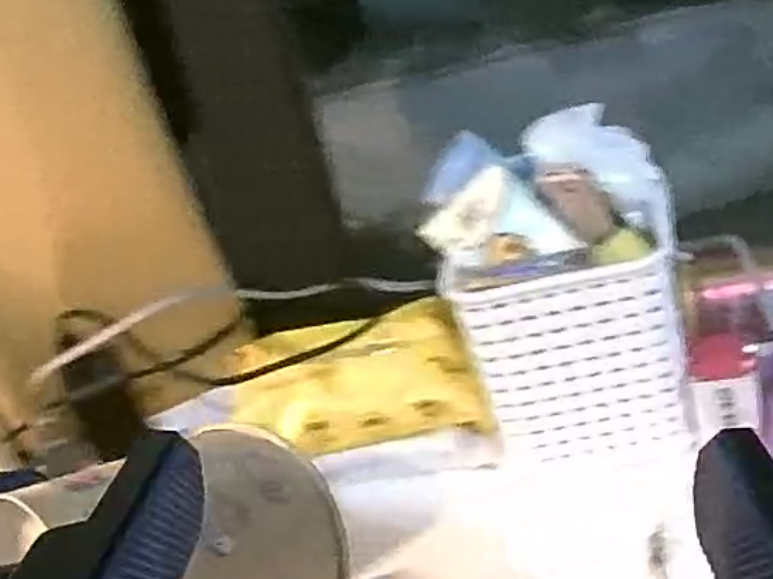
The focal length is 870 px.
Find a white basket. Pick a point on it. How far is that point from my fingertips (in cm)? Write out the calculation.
Where the fingertips would meet: pixel (455, 449), depth ≈ 12.9 cm
White basket: pixel (581, 359), depth ≈ 38.7 cm
Ahead = object depth - fingertip depth = 38.7 - 12.9 = 25.8 cm
Right of the fingertips ≈ 5.9 cm
Down from the fingertips ≈ 3.1 cm
Distance = √(ahead² + right² + down²) = √(25.8² + 5.9² + 3.1²) = 26.6 cm
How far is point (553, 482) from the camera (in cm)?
41.5
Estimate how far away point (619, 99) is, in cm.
57.7
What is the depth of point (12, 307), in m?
0.445
